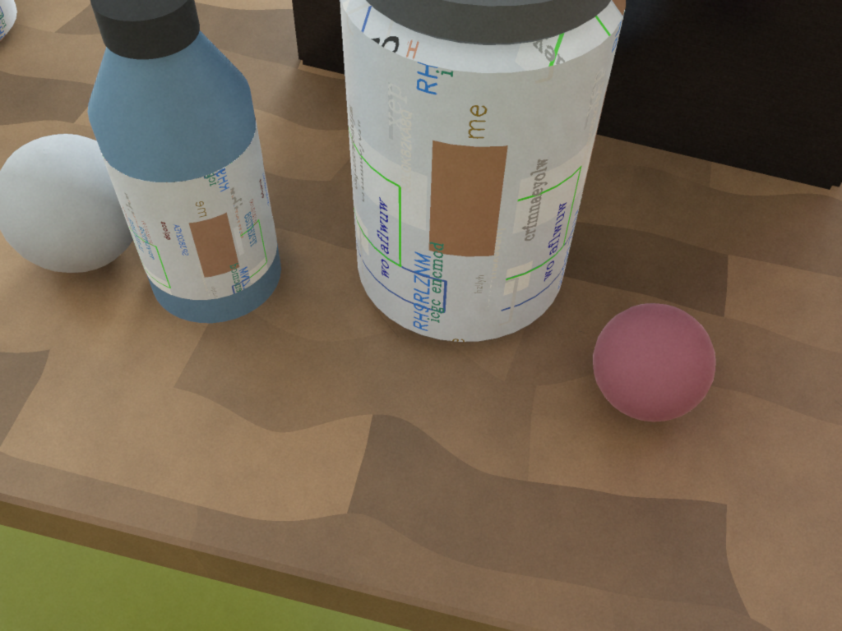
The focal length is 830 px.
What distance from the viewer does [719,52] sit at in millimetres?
358

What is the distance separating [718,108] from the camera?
378 millimetres

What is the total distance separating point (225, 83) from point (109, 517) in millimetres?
151

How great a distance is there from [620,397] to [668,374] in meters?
0.019

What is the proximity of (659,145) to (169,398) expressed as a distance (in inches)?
10.10

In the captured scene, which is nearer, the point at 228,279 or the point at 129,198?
the point at 129,198

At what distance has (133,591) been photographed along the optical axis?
1010mm

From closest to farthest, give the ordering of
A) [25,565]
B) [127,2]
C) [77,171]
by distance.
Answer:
1. [127,2]
2. [77,171]
3. [25,565]

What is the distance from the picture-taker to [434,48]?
228mm

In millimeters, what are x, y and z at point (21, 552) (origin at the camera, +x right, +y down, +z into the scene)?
(-500, 297, 1039)

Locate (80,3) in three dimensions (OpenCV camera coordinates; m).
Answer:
(-0.195, -0.179, 0.476)

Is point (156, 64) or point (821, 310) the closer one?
point (156, 64)

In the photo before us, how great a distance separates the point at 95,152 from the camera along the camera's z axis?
12.72 inches

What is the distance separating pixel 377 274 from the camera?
31.7cm

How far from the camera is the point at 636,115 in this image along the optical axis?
396 millimetres

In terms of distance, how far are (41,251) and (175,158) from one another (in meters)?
0.087

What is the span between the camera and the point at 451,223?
0.273 meters

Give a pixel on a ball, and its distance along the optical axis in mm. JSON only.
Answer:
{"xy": [654, 362], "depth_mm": 280}
